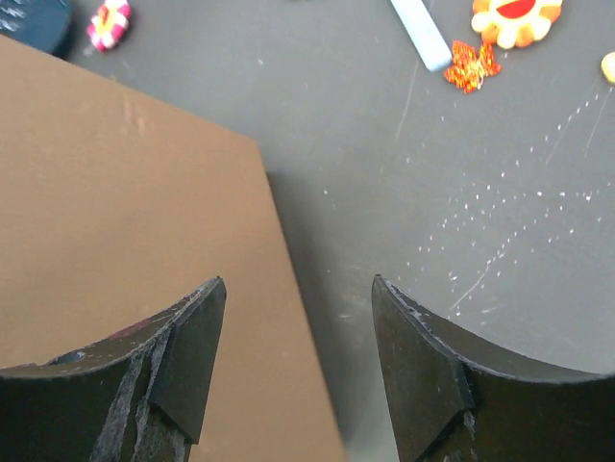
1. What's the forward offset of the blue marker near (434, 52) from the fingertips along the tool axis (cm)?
The blue marker near (434, 52) is 26.1 cm ahead.
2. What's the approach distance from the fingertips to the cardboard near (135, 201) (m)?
The cardboard near (135, 201) is 0.062 m ahead.
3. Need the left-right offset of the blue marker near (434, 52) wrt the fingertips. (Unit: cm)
Should be 11.9 cm right.
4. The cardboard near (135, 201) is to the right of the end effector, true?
No.
